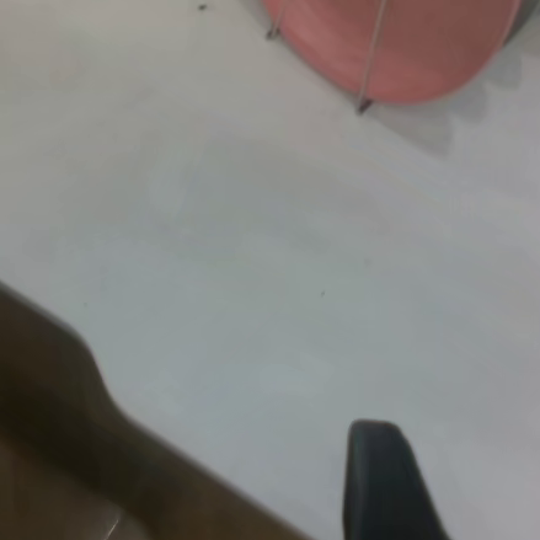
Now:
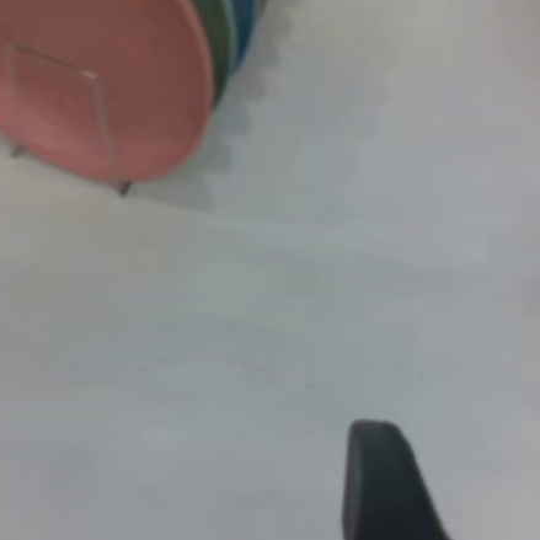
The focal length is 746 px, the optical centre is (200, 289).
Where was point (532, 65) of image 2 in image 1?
out of view
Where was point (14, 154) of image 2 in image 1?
[269, 35]
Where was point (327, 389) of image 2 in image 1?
[497, 380]
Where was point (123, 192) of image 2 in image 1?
[361, 109]
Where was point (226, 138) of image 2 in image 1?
[490, 87]
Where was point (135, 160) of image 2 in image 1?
[389, 80]
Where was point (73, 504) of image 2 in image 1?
[212, 388]
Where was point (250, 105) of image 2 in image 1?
[528, 60]
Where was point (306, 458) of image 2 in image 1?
[450, 438]
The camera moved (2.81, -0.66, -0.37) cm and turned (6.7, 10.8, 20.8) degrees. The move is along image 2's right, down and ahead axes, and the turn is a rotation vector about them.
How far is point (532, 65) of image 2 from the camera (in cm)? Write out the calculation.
Match in image 1: out of view, so can't triangulate
Depth ≈ 61.3 cm
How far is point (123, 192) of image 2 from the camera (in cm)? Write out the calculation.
Match in image 1: (361, 109)
Lens distortion: small
Corrected for the turn = (361, 109) rotated by (-6.7, -10.8, -20.8) degrees = (163, 181)
Disparity in x = 163 − 123 = 40 px
Pixels from centre = 163 − 200 = -37 px
Depth = (focal length × move right − pixels from centre × move ahead) ÷ disparity = (746 × 2.81 − (-37) × (-0.37)) ÷ 40 = (2096.26 − 13.69) ÷ 40 = 2082.57 ÷ 40 = 52.1 cm
